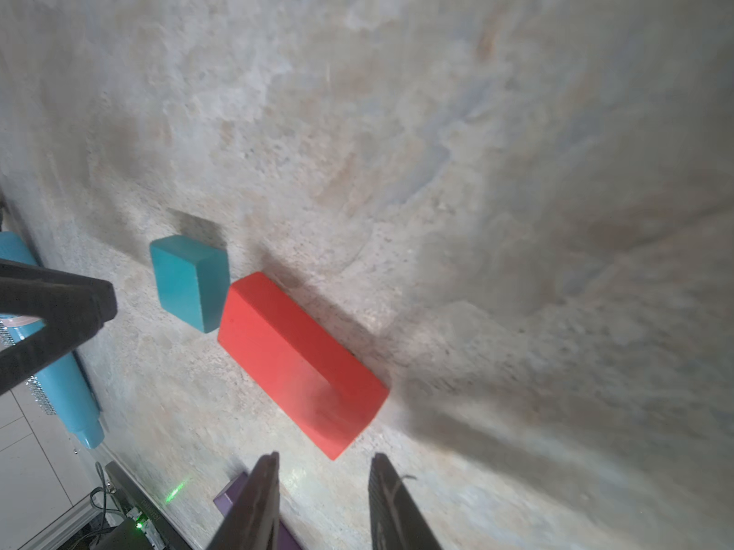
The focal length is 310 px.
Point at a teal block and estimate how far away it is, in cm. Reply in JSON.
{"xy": [190, 266], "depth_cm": 11.3}
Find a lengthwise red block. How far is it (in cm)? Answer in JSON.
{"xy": [327, 392], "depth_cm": 9.7}
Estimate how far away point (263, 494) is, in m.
0.076
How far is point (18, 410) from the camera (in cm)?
56.3
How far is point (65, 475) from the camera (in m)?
0.630
